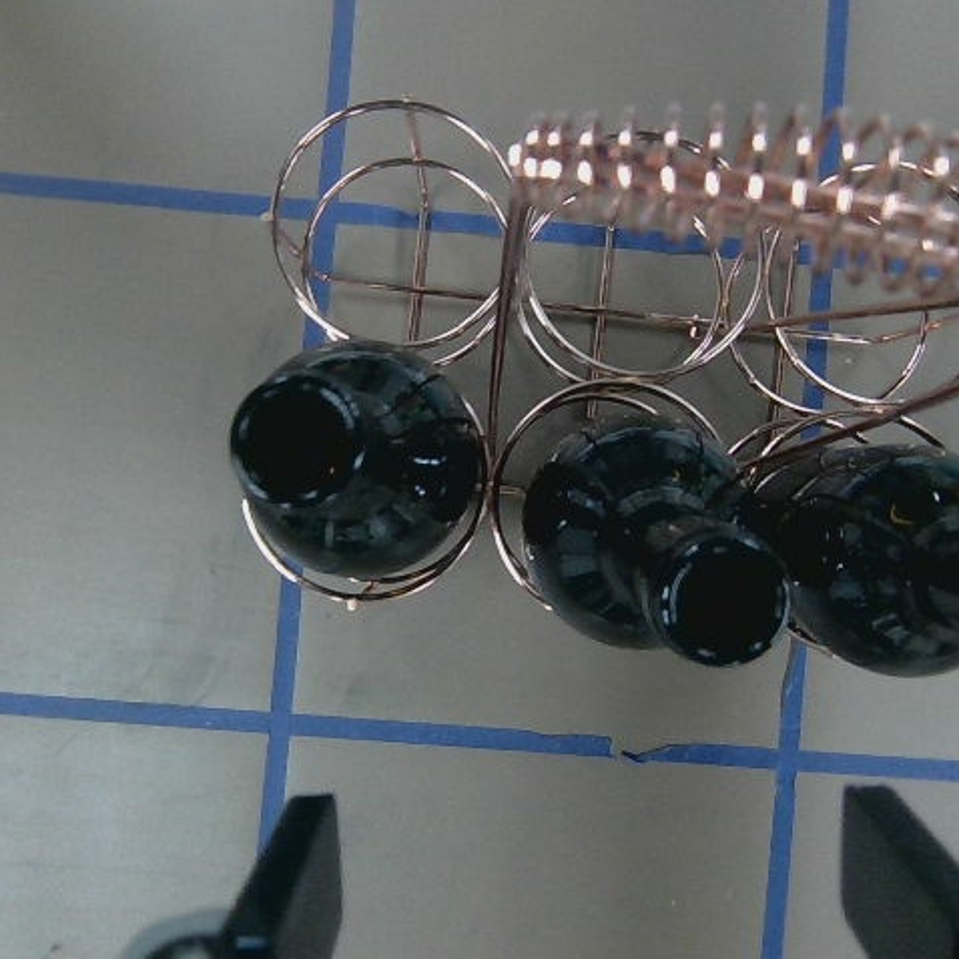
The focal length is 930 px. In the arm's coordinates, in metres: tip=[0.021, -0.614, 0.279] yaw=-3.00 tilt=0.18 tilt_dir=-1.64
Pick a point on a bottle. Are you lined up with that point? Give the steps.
Bottle: at (358, 458)
Where the gripper would land: (524, 649)
Offset right in the image ≈ -0.041 m
Offset up in the image ≈ 0.065 m
Image right, in the arm's axes = (cos(yaw), sin(yaw)) = (cos(-3.00), sin(-3.00)) = (-0.990, -0.141)
Image up, in the arm's axes = (-sin(yaw), cos(yaw)) = (0.141, -0.990)
Move = offset right * image right + offset up * image up = -0.041 * (-0.990, -0.141) + 0.065 * (0.141, -0.990) = (0.050, -0.059) m
Goal = tip + move = (0.021, -0.614) + (0.050, -0.059) = (0.071, -0.673) m
Length of the move = sqrt(0.050^2 + (-0.059)^2) = 0.077 m
Lined up (within 0.02 m)? 0.077 >= 0.02, so no
